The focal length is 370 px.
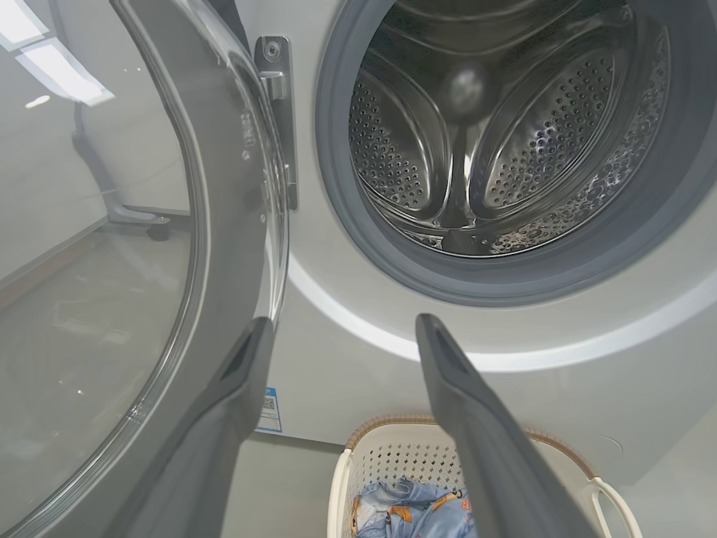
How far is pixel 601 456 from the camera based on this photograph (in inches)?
16.38

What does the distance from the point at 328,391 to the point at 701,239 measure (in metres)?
0.376

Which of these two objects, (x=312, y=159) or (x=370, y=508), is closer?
(x=312, y=159)

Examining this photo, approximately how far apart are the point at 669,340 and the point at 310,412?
37.2 cm

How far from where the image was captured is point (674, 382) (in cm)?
34.8

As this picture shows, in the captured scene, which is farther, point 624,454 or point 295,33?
point 624,454

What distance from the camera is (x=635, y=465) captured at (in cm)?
42.0

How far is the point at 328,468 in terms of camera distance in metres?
0.473

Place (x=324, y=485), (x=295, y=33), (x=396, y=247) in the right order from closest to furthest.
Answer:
(x=295, y=33) < (x=396, y=247) < (x=324, y=485)

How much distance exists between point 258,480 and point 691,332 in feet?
1.558

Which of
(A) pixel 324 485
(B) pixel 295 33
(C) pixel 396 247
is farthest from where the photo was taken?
(A) pixel 324 485

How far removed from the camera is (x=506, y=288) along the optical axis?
33.4 cm

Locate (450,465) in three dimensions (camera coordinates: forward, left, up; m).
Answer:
(0.433, -0.105, -0.226)

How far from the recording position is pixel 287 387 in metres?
0.440

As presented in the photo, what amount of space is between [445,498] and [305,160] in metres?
0.388

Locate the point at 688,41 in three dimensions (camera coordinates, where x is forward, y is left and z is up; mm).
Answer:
(237, -216, 149)

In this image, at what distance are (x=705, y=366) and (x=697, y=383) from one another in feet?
0.076

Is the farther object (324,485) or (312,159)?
(324,485)

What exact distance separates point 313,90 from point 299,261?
5.90 inches

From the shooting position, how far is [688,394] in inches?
13.95

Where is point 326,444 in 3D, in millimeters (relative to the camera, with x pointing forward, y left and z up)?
(497, 43, -234)

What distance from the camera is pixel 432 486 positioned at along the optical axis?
0.437 metres

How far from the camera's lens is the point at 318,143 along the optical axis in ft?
0.908
